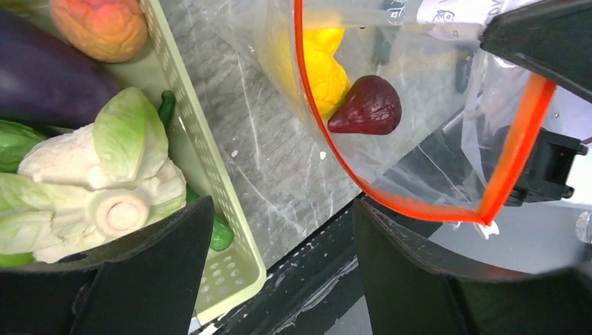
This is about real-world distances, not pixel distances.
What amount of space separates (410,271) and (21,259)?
0.862 feet

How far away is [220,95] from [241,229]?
142mm

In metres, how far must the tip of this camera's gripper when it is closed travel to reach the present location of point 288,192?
0.202

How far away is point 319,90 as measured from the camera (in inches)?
8.97

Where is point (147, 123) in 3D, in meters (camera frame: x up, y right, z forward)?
(0.034, -0.109, 0.221)

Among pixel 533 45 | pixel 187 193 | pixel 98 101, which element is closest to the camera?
pixel 533 45

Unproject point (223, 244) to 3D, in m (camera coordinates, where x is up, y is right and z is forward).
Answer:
(-0.073, -0.070, 0.292)

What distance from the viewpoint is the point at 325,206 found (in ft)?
1.226

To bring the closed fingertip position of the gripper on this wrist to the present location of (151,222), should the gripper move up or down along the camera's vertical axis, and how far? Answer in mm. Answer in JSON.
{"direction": "down", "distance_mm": 21}

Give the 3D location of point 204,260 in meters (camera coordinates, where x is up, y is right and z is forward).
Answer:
(-0.041, -0.041, 0.134)

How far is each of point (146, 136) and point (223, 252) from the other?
0.506 feet

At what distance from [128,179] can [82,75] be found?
89mm

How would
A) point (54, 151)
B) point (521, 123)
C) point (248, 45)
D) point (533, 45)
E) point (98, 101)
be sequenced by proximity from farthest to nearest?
point (248, 45) → point (98, 101) → point (54, 151) → point (521, 123) → point (533, 45)

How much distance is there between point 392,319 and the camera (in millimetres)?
90

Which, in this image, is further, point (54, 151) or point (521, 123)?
point (54, 151)

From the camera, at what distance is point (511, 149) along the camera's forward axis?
15.0cm

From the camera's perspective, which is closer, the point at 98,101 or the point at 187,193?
the point at 98,101

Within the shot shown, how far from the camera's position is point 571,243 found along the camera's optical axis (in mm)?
616

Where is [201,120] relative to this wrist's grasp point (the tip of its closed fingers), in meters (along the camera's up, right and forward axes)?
(0.054, -0.065, 0.078)

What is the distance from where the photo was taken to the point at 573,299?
0.036 metres

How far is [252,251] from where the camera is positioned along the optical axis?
254mm

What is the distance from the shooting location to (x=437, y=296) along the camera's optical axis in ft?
0.203

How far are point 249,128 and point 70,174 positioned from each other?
6.71 inches

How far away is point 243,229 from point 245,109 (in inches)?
5.36

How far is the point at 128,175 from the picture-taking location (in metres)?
0.204

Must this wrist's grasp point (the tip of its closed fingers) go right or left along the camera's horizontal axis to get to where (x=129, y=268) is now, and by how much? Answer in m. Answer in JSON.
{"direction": "left", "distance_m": 0.035}

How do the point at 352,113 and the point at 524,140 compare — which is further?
the point at 352,113
